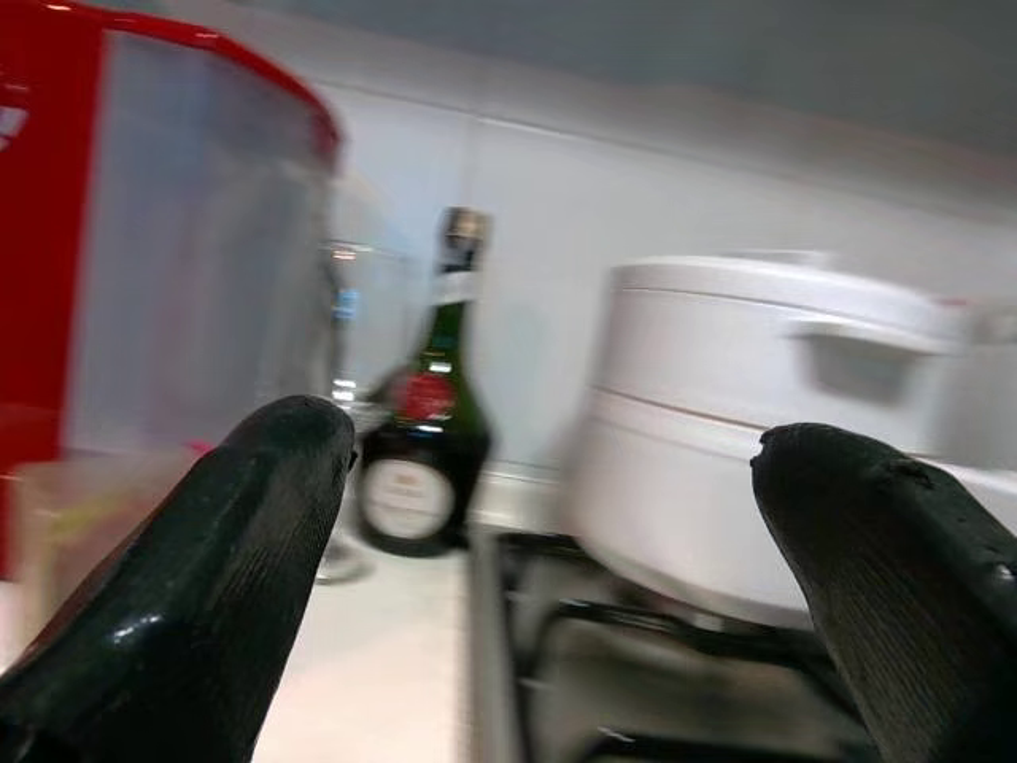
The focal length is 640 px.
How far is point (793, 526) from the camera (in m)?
0.091
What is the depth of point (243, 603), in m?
0.064
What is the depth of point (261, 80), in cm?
33.0
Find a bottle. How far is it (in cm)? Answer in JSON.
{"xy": [425, 457], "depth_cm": 43.7}
